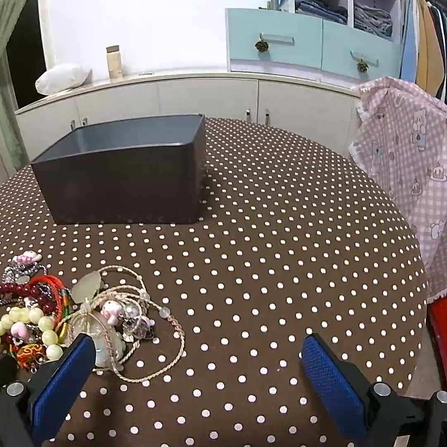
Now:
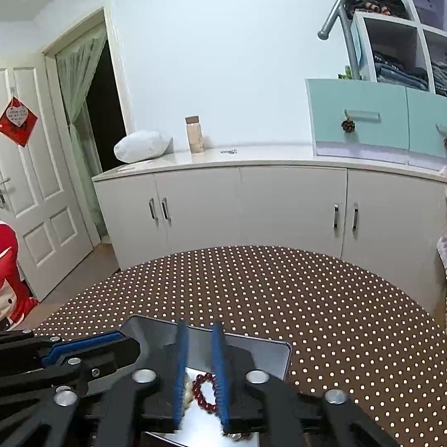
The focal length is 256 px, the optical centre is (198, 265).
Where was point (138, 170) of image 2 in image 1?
[59, 96]
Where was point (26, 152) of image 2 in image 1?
out of view
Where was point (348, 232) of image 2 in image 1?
hidden
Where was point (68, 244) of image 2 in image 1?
out of view
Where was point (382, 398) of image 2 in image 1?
[292, 178]
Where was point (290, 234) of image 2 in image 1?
hidden
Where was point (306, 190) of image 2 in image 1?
[219, 98]
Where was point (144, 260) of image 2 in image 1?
hidden
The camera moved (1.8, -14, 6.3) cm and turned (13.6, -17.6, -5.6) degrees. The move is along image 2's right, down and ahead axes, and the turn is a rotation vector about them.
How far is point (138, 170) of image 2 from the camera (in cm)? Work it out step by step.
Same point in image 1: (59, 96)
Lens distortion: too large to triangulate
Estimated depth ≈ 102.7 cm
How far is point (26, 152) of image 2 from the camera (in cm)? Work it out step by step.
Same point in image 1: out of view, so can't triangulate
Estimated depth ≈ 141.6 cm
